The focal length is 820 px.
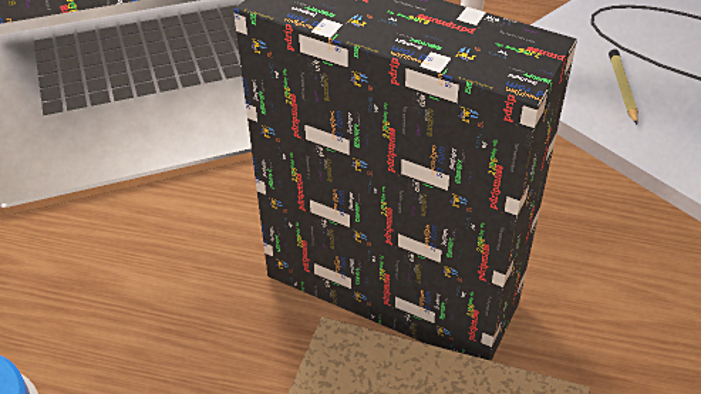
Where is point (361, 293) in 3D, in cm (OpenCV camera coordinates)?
(0.8, 6.3, 53.9)

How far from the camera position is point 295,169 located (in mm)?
489

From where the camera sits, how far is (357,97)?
16.68 inches

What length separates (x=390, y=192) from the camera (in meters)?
0.460

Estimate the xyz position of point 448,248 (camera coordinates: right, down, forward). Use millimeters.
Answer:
(56, 29, 467)

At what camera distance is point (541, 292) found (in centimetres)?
57.0

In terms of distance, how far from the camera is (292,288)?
1.892ft

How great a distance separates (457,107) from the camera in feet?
1.295

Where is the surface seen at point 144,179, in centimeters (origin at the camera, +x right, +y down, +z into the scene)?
(-15.9, -1.3, 64.5)

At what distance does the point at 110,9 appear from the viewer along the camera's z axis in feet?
2.598

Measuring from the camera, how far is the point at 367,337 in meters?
0.514

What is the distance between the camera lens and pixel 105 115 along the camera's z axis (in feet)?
2.263
